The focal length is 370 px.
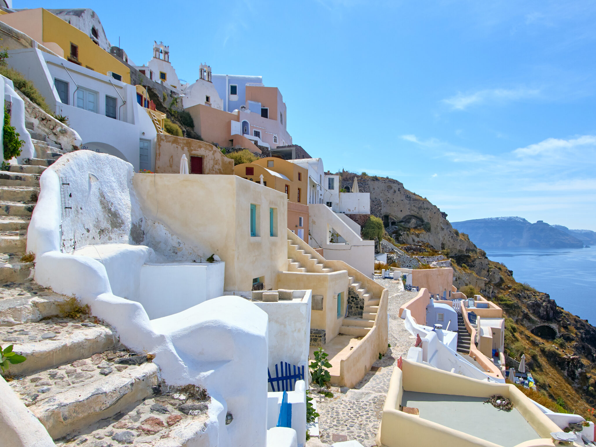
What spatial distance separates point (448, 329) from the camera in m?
22.3

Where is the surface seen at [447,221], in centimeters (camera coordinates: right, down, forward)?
(2193, -32, 5382)

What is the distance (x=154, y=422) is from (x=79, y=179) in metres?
5.37

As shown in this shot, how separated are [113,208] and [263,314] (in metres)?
4.71

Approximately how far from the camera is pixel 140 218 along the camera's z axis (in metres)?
8.81

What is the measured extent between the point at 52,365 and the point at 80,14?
36.4 meters

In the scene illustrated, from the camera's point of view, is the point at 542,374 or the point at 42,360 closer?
the point at 42,360

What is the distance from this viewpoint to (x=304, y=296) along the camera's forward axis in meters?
9.51

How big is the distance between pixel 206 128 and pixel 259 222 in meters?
23.9

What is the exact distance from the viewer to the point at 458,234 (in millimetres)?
53595

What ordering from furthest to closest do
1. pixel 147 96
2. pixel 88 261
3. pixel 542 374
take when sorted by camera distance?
pixel 542 374
pixel 147 96
pixel 88 261

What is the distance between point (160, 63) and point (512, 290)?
49.1m

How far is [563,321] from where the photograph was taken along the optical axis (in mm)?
41745

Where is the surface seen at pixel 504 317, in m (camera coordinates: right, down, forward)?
(17.63, 8.04, 31.23)

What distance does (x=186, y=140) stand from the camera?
52.9 ft

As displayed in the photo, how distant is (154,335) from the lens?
3323mm

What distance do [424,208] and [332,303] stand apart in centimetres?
4209

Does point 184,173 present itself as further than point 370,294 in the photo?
No

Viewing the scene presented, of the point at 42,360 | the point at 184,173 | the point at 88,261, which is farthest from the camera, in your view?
the point at 184,173

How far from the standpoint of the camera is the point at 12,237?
4833 millimetres

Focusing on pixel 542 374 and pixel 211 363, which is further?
pixel 542 374

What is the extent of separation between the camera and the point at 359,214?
35719mm

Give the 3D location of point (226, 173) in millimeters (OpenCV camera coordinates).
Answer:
(-3407, -2394, 17760)
